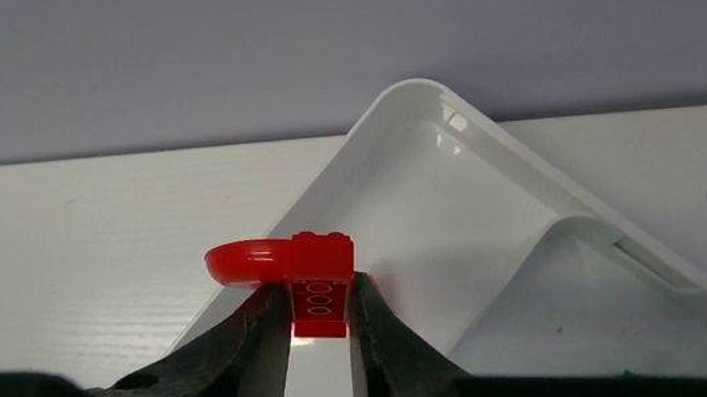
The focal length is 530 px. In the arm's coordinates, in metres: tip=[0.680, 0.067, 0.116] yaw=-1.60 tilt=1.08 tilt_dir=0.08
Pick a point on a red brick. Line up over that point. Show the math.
Red brick: at (321, 262)
Going straight down, the gripper lands at: (318, 285)
Error right in the picture ≈ 0.007 m
Error up in the picture ≈ 0.003 m
Picture right, in the arm's axes = (cos(yaw), sin(yaw)) = (cos(-1.60), sin(-1.60)) = (-0.029, -1.000)
Picture up, in the arm's axes = (-sin(yaw), cos(yaw)) = (1.000, -0.029)
Move = error right × picture right + error up × picture up = 0.007 × (-0.029, -1.000) + 0.003 × (1.000, -0.029) = (0.003, -0.007) m
Target = tip + move = (0.680, 0.067) + (0.003, -0.007) = (0.683, 0.060) m
Length of the move = √(0.003² + (-0.007)²) = 0.008 m
Lined up before moving (within 0.02 m)? 0.008 < 0.02, so yes
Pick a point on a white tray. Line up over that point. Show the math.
White tray: at (436, 105)
Going straight down, the gripper lands at: (318, 285)
Error right in the picture ≈ 0.034 m
Error up in the picture ≈ 0.075 m
Picture right, in the arm's axes = (cos(yaw), sin(yaw)) = (cos(-1.60), sin(-1.60)) = (-0.029, -1.000)
Picture up, in the arm's axes = (-sin(yaw), cos(yaw)) = (1.000, -0.029)
Move = error right × picture right + error up × picture up = 0.034 × (-0.029, -1.000) + 0.075 × (1.000, -0.029) = (0.074, -0.036) m
Target = tip + move = (0.680, 0.067) + (0.074, -0.036) = (0.754, 0.031) m
Length of the move = √(0.074² + (-0.036)²) = 0.082 m
Lined up before moving (within 0.02 m)? 0.082 ≥ 0.02, so no
